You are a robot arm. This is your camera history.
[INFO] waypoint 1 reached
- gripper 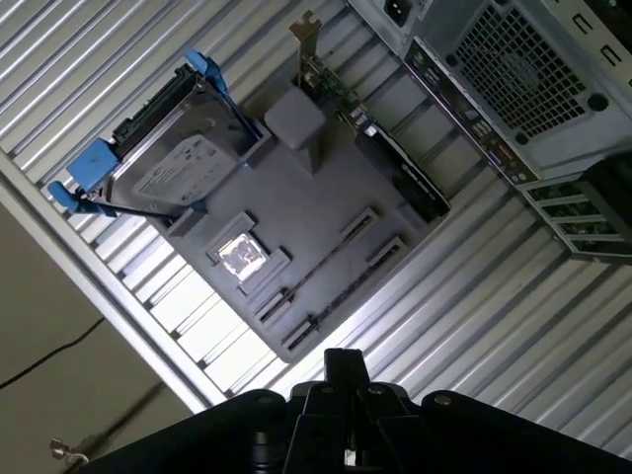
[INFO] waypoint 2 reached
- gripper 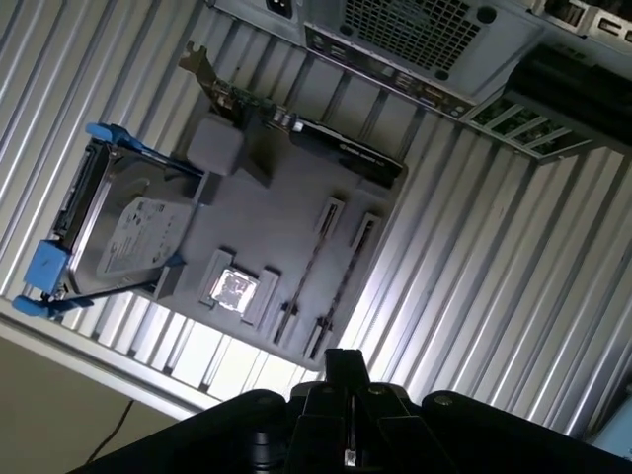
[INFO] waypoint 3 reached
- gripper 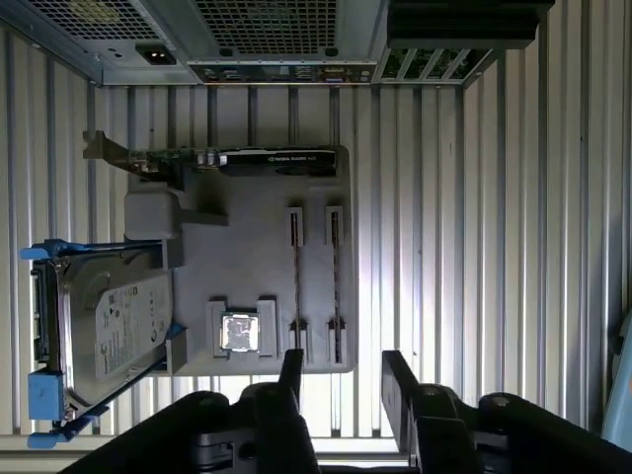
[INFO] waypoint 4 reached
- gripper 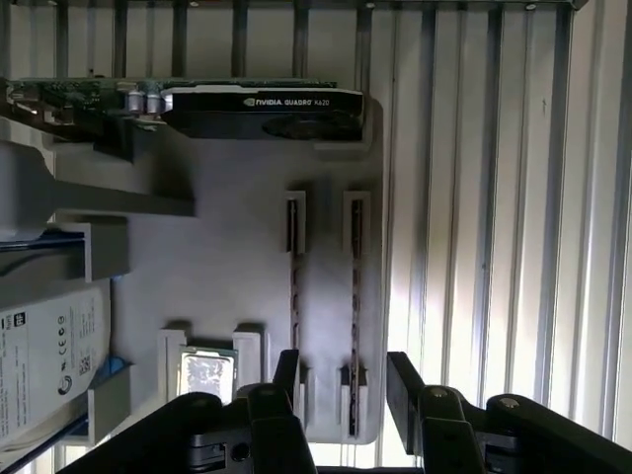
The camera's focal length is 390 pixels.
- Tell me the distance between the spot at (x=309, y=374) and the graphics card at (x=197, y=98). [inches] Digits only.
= 6.7
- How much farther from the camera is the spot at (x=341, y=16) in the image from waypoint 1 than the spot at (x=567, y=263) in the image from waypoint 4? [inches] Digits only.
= 5.2
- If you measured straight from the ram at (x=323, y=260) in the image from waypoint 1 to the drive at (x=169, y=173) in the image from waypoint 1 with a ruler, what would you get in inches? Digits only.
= 6.3
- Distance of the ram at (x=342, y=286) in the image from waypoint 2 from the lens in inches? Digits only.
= 14.6
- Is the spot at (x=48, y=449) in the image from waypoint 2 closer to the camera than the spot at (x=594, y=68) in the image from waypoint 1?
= Nope
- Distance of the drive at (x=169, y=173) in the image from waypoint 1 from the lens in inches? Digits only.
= 10.7
